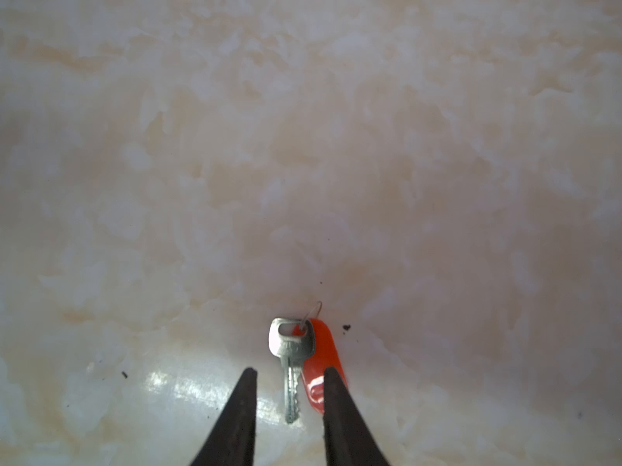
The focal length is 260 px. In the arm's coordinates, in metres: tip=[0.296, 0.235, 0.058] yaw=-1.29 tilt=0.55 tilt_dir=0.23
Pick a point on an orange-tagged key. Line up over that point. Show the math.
Orange-tagged key: pixel (292, 343)
Where the gripper would land: (284, 340)
Error right in the image ≈ 0.004 m
Error up in the image ≈ -0.001 m
Image right, in the arm's axes = (cos(yaw), sin(yaw)) = (cos(-1.29), sin(-1.29)) = (0.277, -0.961)
Image up, in the arm's axes = (-sin(yaw), cos(yaw)) = (0.961, 0.277)
Move = error right · image right + error up · image up = 0.004 · (0.277, -0.961) + (-0.001) · (0.961, 0.277) = (0.000, -0.004) m
Goal = tip + move = (0.296, 0.235) + (0.000, -0.004) = (0.296, 0.231) m
Length of the move = √(0.000² + (-0.004)²) = 0.004 m
Lined up to begin with (within 0.02 m)? 0.004 < 0.02, so yes
